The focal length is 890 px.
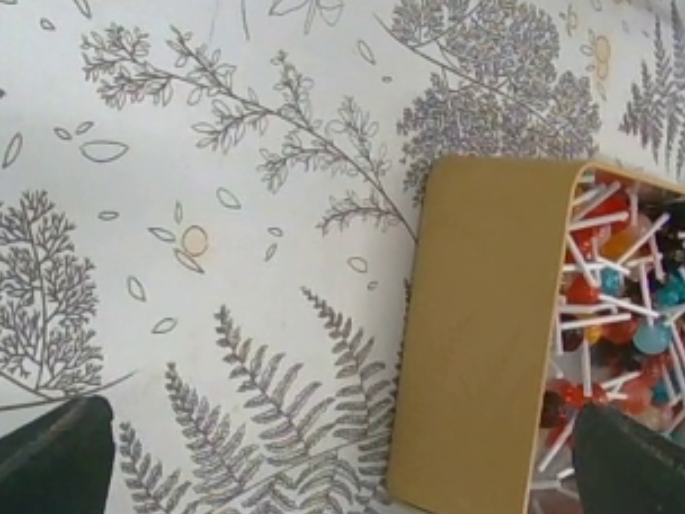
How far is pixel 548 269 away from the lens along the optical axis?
0.788 feet

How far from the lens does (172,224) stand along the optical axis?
0.208m

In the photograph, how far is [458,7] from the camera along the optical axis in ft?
0.907

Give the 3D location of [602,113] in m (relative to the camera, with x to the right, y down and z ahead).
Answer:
(0.102, -0.056, 0.350)

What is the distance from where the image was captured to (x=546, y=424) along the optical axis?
0.315 meters

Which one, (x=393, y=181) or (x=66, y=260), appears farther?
(x=393, y=181)

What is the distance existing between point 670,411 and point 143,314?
27.0 centimetres

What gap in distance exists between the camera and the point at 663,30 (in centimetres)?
38.0

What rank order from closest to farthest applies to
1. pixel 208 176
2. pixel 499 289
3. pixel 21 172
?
1. pixel 21 172
2. pixel 208 176
3. pixel 499 289

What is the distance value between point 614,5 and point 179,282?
0.731ft

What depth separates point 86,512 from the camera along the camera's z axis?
5.34 inches

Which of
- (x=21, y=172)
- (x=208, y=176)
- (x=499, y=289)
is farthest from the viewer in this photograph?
(x=499, y=289)

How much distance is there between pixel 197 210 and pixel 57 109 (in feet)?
0.138

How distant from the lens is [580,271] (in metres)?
0.311

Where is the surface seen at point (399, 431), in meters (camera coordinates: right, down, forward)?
(0.018, 0.054, 0.271)

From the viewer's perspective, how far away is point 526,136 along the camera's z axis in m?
0.312

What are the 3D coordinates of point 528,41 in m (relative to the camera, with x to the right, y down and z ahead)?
(0.064, -0.073, 0.307)

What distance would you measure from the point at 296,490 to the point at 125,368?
7.1 cm

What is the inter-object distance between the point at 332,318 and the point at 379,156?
1.92 inches

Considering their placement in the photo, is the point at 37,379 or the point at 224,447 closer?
the point at 37,379

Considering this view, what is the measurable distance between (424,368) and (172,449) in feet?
0.279

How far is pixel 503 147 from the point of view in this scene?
30.2cm

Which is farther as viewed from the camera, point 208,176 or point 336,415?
point 336,415
